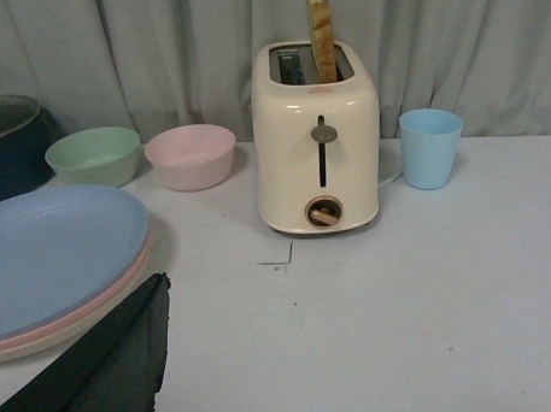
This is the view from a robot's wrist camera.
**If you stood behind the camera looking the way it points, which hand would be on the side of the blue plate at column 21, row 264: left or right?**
left

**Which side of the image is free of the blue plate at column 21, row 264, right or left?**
right

